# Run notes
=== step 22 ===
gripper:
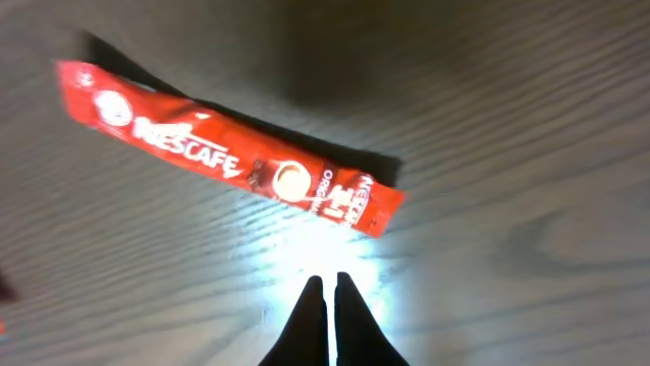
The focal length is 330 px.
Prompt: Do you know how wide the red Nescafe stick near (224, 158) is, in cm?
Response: It measures about 2.8 cm.

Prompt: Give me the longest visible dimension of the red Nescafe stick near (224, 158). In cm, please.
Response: Around 16.7 cm, longest side.

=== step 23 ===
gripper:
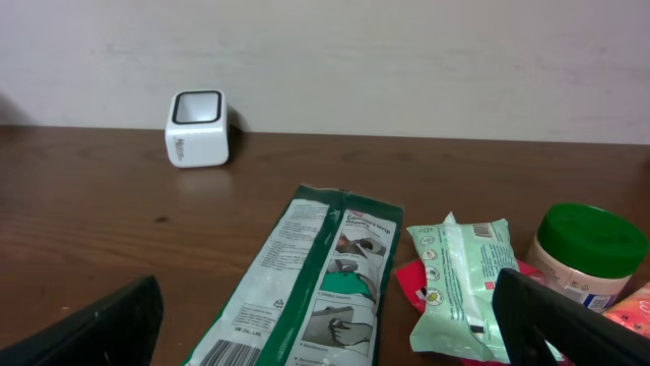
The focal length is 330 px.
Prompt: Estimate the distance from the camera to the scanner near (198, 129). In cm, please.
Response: Its depth is about 46.5 cm.

